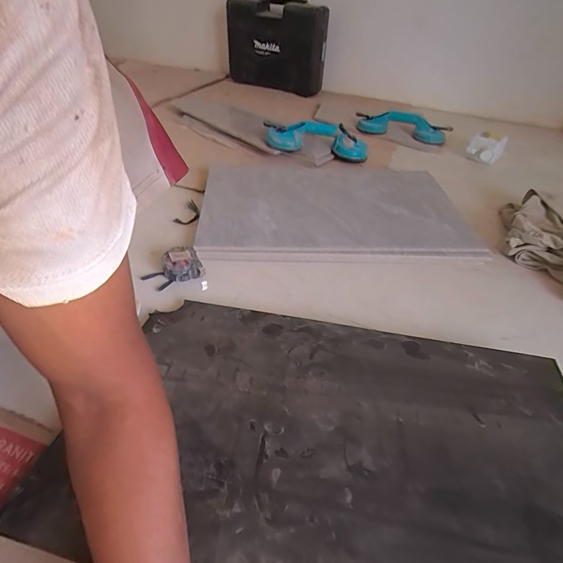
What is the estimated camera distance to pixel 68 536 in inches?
13.19

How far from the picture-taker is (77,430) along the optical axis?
0.261m

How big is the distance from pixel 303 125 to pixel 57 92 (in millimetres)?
1001

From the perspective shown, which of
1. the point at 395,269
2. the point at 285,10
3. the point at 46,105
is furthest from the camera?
the point at 285,10

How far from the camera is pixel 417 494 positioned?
0.363 meters

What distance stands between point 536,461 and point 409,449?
134 millimetres

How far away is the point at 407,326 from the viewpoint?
60.9cm

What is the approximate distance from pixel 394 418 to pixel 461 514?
10.9 centimetres

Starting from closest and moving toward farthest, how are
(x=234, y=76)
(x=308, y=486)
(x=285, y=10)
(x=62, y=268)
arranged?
1. (x=62, y=268)
2. (x=308, y=486)
3. (x=285, y=10)
4. (x=234, y=76)

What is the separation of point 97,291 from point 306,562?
0.296 meters

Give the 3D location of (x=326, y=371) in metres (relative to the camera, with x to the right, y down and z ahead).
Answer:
(0.061, 0.121, 0.484)

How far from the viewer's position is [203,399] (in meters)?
0.448

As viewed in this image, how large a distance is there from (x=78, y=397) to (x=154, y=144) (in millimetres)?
203

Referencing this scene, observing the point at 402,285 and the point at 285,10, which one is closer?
the point at 402,285

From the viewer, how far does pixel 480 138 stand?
1124 millimetres

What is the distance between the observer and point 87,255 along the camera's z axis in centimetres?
20.3

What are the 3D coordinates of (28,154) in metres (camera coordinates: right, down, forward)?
(-0.115, -0.058, 0.164)

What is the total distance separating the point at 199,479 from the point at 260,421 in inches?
3.56

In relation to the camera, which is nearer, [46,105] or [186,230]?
[46,105]

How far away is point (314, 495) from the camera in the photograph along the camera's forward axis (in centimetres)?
36.5

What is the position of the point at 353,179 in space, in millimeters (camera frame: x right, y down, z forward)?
(199, -283, 1000)

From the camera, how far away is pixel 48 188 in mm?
174

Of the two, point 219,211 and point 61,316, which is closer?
point 61,316
